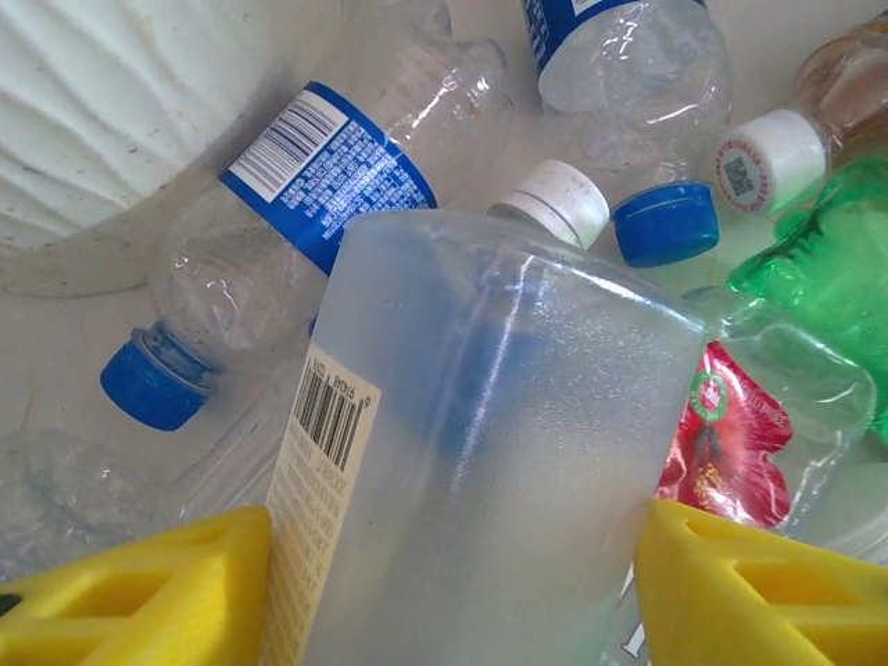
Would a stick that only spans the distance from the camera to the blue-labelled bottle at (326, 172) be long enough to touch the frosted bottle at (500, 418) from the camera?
Yes.

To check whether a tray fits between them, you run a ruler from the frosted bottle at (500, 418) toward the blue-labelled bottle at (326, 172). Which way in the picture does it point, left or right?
Left.

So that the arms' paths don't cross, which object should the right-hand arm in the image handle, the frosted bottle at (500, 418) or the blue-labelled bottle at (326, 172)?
The frosted bottle.

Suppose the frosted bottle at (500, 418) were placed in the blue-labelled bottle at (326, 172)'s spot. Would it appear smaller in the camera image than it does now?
Yes.

